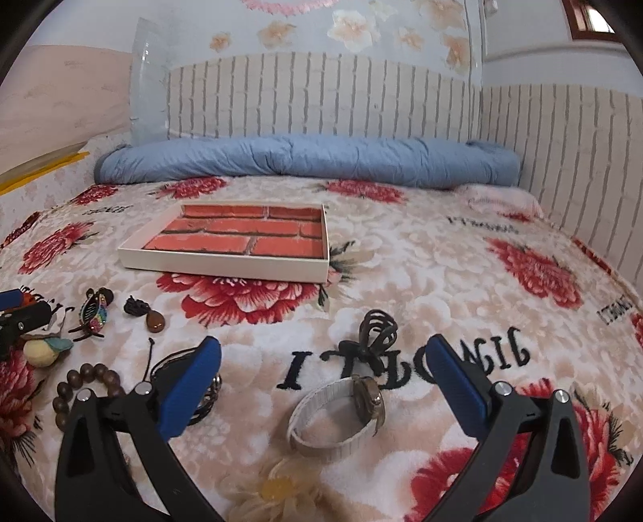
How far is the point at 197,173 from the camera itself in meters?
0.84

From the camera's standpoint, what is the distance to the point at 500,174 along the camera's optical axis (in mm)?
781

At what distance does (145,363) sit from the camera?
0.597 feet

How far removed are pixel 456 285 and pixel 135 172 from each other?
47.88 inches

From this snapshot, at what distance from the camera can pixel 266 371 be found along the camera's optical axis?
0.20 m

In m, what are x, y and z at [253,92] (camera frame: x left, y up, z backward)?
(0.365, 0.907, -1.054)

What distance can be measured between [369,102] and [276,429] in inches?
54.77

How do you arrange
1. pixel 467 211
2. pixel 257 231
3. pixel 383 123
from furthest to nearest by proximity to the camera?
pixel 383 123 > pixel 467 211 > pixel 257 231

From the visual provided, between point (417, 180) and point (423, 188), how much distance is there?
0.162ft

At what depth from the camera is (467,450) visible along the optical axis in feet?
0.41

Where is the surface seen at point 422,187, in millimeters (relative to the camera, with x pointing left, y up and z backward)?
(-394, 298, -888)

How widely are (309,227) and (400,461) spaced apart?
417 mm

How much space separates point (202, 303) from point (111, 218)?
51.6cm

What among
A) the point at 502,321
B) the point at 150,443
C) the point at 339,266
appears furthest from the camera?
the point at 339,266

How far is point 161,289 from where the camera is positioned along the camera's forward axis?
11.20 inches

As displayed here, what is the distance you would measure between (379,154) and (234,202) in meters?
0.61

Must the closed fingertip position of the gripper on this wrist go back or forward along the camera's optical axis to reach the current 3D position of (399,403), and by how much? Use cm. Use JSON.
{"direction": "forward", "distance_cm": 4.9}

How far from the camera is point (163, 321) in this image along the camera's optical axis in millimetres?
233

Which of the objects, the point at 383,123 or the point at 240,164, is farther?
the point at 383,123

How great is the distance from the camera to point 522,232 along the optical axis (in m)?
0.60

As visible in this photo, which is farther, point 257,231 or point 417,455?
point 257,231

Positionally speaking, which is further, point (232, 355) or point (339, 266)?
point (339, 266)

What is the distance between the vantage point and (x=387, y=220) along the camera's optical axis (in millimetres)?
519

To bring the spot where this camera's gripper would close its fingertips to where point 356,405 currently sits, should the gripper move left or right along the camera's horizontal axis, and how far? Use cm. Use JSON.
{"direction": "right", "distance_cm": 2.6}

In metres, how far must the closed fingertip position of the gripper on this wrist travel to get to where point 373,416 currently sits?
0.08

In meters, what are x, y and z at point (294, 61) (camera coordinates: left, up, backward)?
(0.144, 1.056, -0.971)

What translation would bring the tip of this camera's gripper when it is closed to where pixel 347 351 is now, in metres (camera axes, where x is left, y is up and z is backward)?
(-0.022, -0.046, -0.093)
